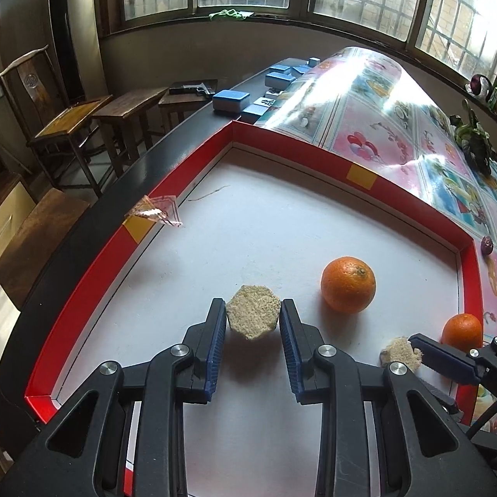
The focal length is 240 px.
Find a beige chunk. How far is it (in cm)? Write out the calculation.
Location: (253, 311)
Edges: (234, 295), (274, 328)
Size in the image = √((274 - 234)² + (328 - 295)²) = 52 px
True size ≈ 2.6 cm
Distance from the camera = focal length × true size / size in the image = 240 × 2.6 / 52 = 12.0 cm
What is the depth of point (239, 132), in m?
0.195
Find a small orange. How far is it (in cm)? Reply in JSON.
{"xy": [348, 281], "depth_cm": 11.8}
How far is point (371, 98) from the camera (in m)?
0.275
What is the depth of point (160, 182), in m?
0.140
